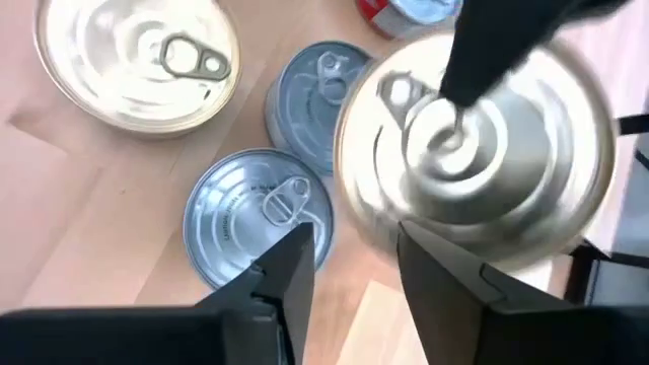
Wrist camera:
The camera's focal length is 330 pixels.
Q: If the silver-topped tin seen at (99, 37) were pushed directly away from the centre of the photo, which way would it move in the image, left or right?
A: Left
Q: Between the silver-topped tin seen at (99, 37) and the image centre, which has the larger pixel x-coordinate, the object or the centre?
A: The centre
